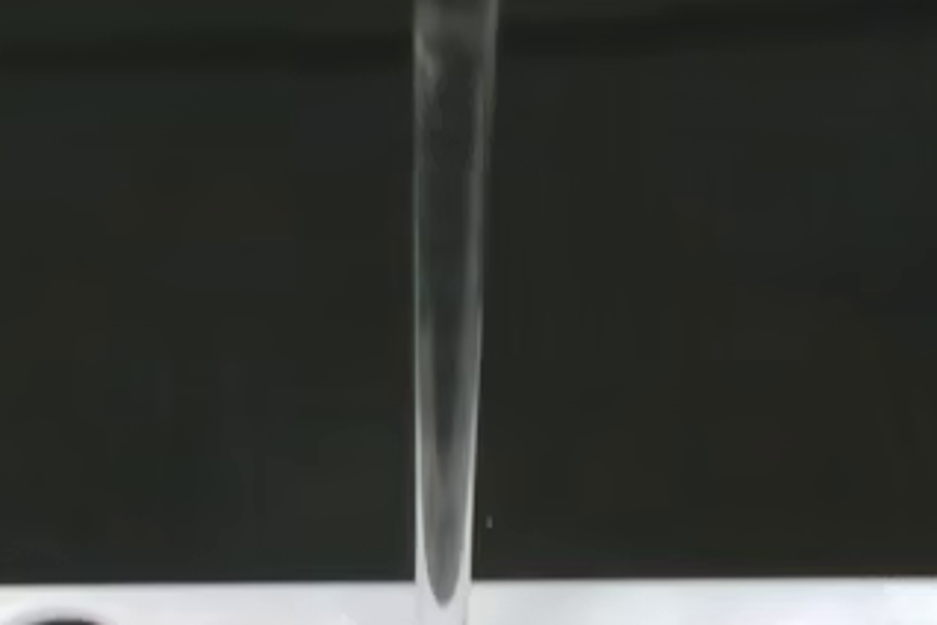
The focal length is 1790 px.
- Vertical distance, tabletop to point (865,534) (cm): 0.0
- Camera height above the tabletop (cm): 34.2
